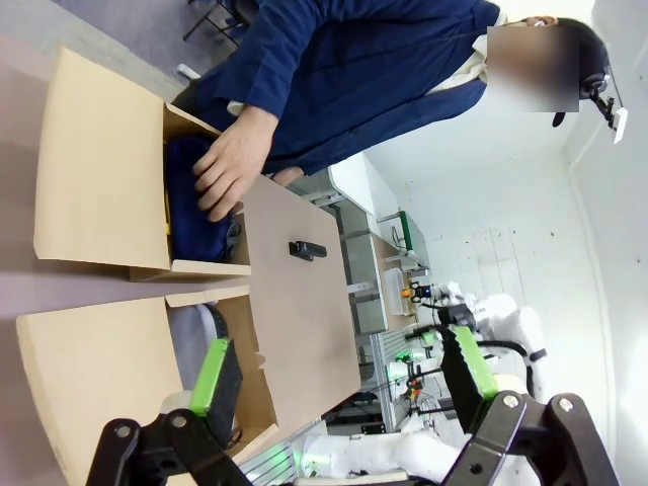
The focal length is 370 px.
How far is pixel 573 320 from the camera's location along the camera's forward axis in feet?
9.51

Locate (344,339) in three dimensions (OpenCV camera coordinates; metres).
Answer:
(0.063, 0.282, 1.111)

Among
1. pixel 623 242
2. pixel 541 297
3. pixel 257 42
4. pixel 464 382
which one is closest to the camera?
pixel 464 382

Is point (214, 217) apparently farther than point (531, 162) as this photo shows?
No

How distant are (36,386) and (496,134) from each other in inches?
139.28

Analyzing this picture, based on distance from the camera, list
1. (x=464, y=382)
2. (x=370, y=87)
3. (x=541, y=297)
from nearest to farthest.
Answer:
(x=464, y=382)
(x=370, y=87)
(x=541, y=297)

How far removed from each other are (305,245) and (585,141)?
3.17 m

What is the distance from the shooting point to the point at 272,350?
0.75 meters

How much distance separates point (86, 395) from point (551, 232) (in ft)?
12.23

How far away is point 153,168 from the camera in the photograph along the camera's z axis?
1.402ft

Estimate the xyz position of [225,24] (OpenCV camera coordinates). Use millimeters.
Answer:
(-688, -1554, 2161)

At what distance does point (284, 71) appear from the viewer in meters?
0.50

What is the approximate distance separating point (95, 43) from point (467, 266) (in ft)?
11.10

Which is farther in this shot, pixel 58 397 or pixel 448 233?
pixel 448 233

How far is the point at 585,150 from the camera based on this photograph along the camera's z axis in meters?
2.72

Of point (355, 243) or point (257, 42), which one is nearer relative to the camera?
point (257, 42)

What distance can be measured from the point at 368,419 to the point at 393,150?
232.5 cm

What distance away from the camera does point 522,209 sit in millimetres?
3228

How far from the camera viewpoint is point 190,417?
3.61 inches

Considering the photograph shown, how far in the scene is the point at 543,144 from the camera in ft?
10.13

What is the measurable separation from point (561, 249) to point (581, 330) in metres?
0.82

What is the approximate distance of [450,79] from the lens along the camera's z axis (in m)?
0.68

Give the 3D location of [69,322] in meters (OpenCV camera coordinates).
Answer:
(-0.231, 0.067, 0.272)
